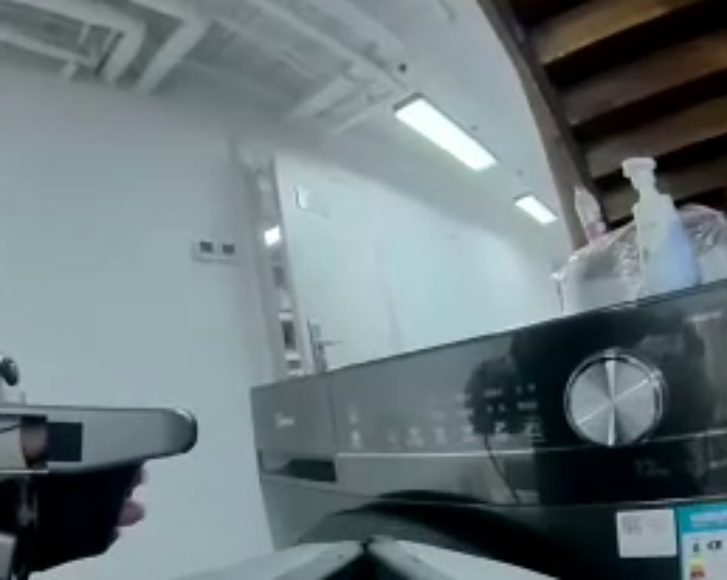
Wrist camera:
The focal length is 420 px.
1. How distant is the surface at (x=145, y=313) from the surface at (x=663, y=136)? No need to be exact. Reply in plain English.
2.1 m or so.
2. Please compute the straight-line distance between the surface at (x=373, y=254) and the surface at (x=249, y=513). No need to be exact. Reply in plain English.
About 1.6 m.
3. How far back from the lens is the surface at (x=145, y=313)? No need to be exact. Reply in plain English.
It's about 1.5 m away.
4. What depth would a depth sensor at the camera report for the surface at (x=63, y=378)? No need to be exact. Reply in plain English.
Its depth is about 1.2 m.
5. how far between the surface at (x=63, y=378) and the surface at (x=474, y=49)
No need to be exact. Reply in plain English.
Around 2.6 m, point to point.
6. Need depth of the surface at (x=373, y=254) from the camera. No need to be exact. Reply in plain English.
It's 2.6 m away.
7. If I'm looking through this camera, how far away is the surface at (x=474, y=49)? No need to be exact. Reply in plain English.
I'd estimate 2.3 m.
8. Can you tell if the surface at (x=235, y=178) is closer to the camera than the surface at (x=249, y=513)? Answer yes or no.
no
